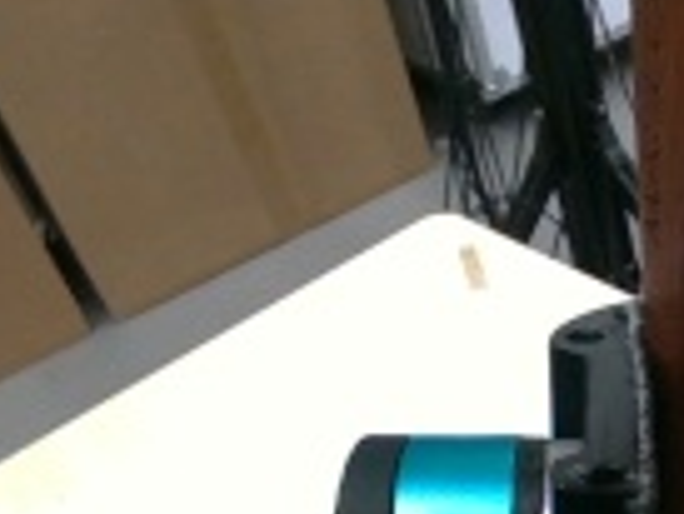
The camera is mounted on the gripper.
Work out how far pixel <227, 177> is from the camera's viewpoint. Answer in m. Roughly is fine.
2.3m

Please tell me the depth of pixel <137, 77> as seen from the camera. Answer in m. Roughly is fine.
2.1m

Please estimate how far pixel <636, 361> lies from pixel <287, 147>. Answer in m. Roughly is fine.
2.2m

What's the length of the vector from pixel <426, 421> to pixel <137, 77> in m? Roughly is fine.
1.6m

